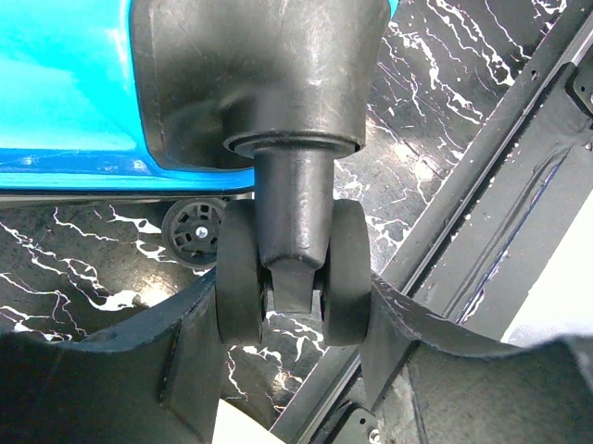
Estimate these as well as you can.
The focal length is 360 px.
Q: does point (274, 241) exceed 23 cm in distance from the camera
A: No.
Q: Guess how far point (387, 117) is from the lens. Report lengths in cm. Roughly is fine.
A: Around 35 cm.
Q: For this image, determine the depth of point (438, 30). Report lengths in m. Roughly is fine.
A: Around 0.36 m.
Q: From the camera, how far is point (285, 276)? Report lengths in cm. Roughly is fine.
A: Around 11 cm.
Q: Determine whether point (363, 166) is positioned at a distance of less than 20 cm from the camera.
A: No.
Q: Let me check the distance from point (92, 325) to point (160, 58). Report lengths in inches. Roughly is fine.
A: Around 10 in.
